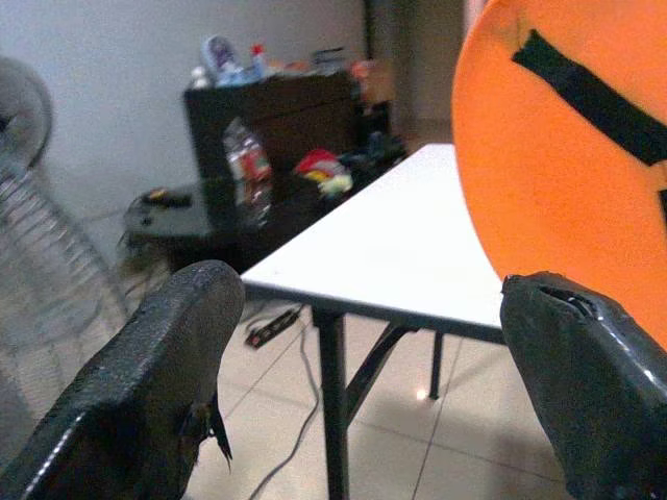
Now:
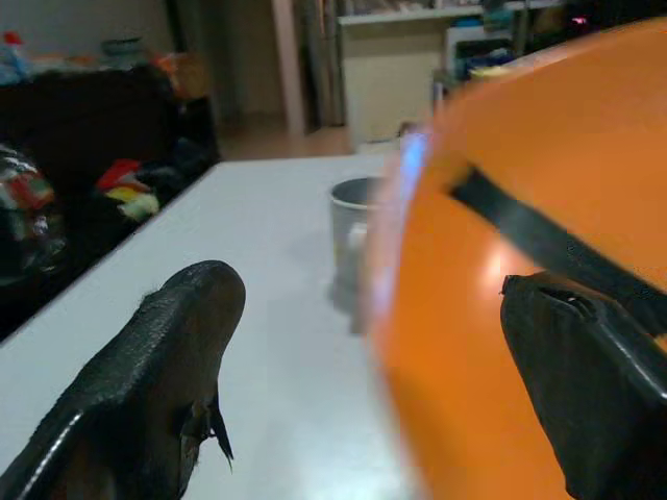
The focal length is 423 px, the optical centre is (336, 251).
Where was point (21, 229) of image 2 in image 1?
[244, 195]
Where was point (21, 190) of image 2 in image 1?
[247, 164]
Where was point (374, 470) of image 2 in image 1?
hidden
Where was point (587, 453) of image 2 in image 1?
on the gripper
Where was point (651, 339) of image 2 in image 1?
on the gripper
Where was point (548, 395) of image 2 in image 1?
on the gripper
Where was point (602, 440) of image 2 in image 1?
on the gripper
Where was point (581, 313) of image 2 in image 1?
on the gripper
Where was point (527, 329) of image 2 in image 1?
on the gripper
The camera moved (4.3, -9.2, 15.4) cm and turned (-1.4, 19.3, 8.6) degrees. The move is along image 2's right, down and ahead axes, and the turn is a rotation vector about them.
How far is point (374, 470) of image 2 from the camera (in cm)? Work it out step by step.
Match in image 1: hidden, so can't triangulate
Depth by eye ≈ 22.6 cm
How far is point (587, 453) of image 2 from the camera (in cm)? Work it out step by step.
Match in image 1: it moves with the camera, so can't triangulate
Depth by eye ≈ 6.7 cm
